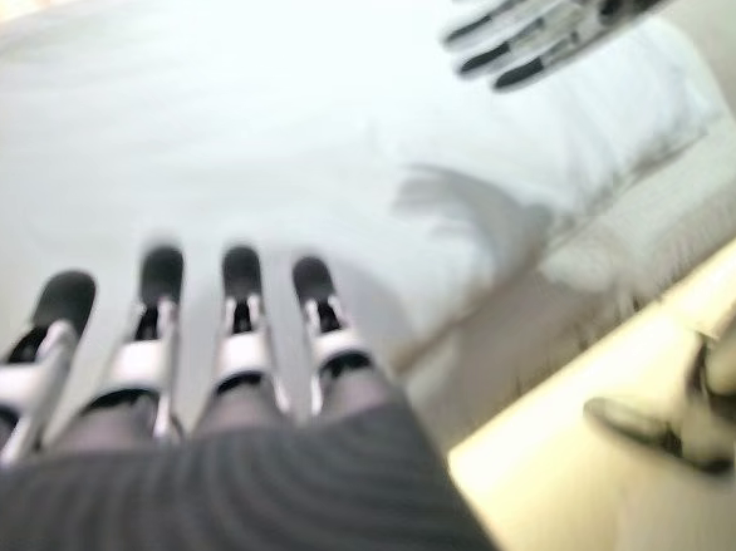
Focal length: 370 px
<question>How far back from the lens is pixel column 499, row 280 in metres? Just the number.</question>
<answer>0.367</answer>
<question>How far is pixel column 652, row 323 from where the picture was taken in metres? Just the number.</question>
<answer>0.371</answer>
<question>Find the distance between pixel column 519, row 325 and the camera. I need it in metres. Just the number.</question>
<answer>0.357</answer>
<question>How far away from the viewer does pixel column 720, row 300 sit in metres? Just the number.</question>
<answer>0.370</answer>
<question>Give me the range from the camera to pixel column 476, row 311. I need it in metres. Just the number.</question>
<answer>0.363</answer>
<question>From this vantage point, how far off is pixel column 677, row 291 in metres? Just the number.</question>
<answer>0.380</answer>
